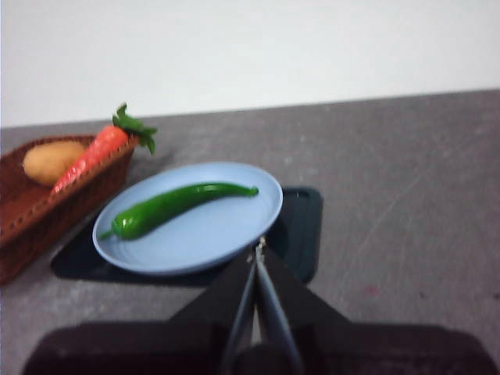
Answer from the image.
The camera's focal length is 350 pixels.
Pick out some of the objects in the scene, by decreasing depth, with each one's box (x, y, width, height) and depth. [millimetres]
- red carrot: [51, 105, 105, 89]; 476 mm
- yellow potato: [23, 141, 62, 46]; 461 mm
- green chili pepper: [98, 182, 161, 57]; 365 mm
- light blue plate: [92, 162, 191, 114]; 363 mm
- black tray: [51, 187, 271, 99]; 348 mm
- brown basket: [0, 135, 138, 150]; 336 mm

